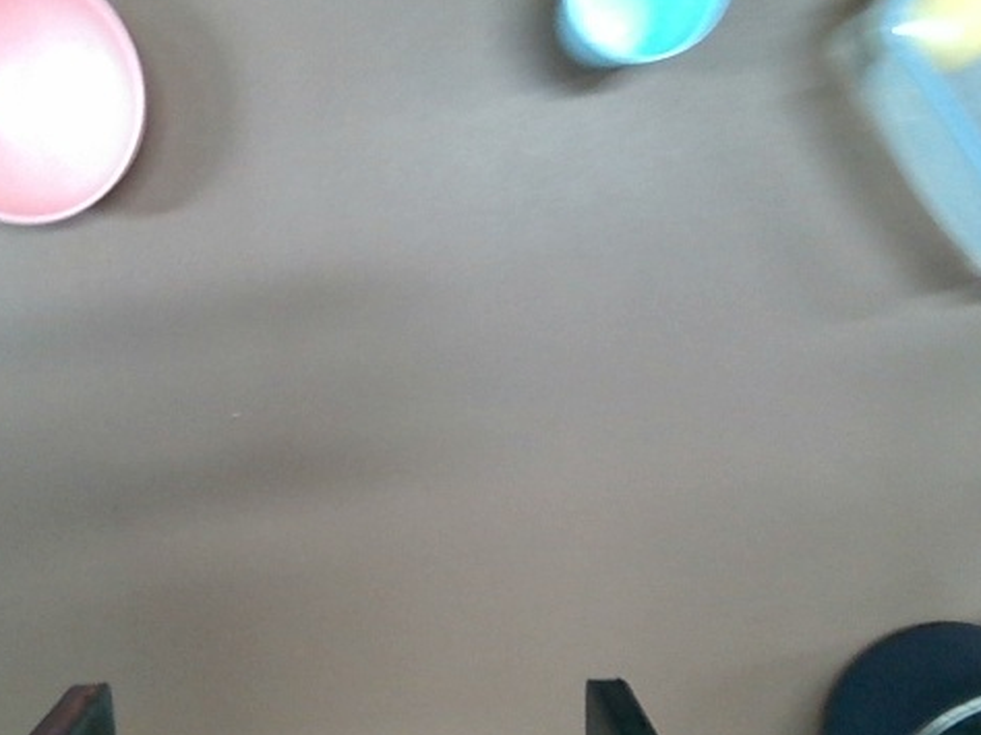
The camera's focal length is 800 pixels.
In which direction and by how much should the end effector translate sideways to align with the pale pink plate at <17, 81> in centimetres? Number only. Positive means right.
-21.5
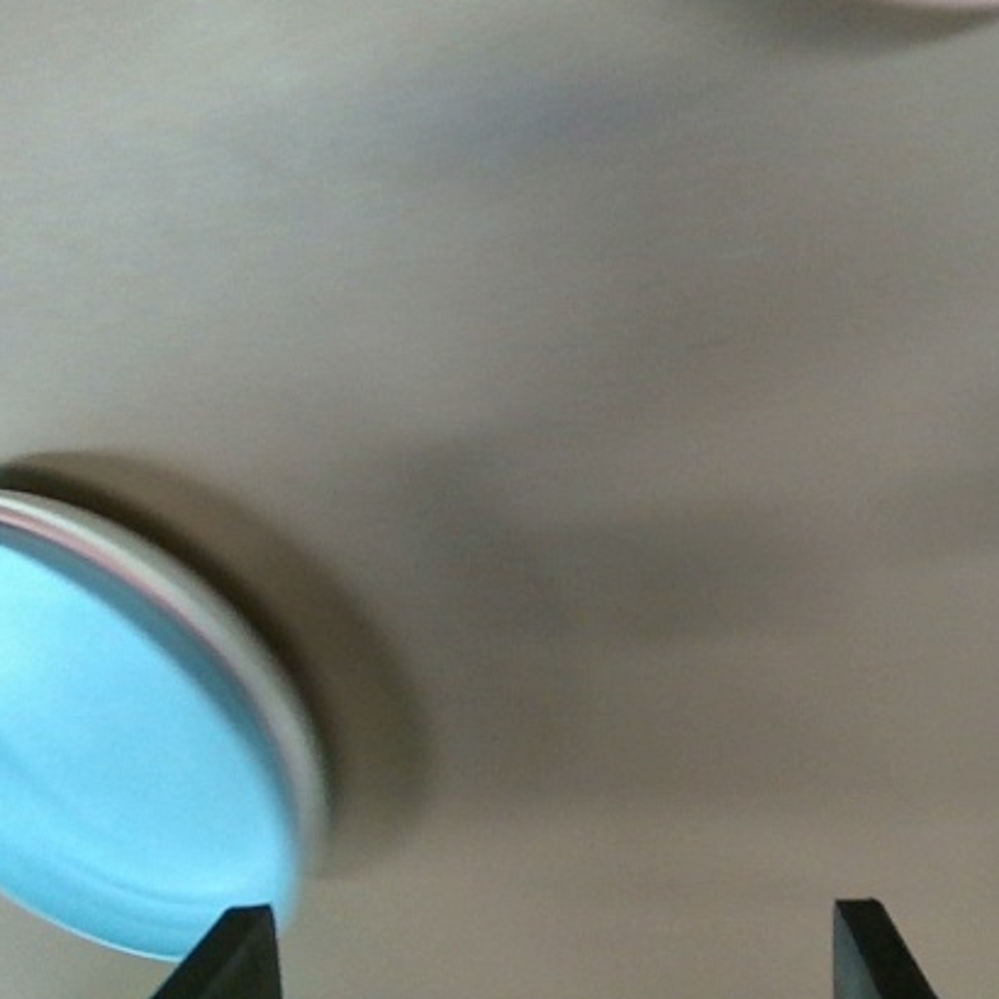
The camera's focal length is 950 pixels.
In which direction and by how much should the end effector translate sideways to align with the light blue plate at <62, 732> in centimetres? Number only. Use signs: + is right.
-19.5
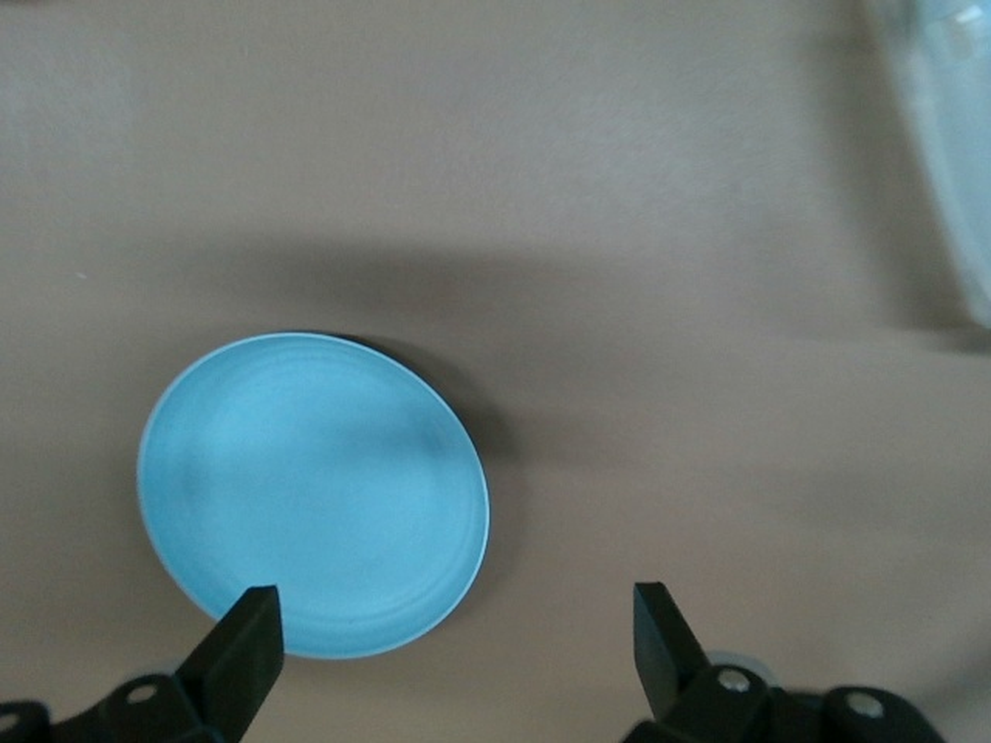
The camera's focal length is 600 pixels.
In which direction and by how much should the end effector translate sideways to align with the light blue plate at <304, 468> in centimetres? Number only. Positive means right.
-10.1
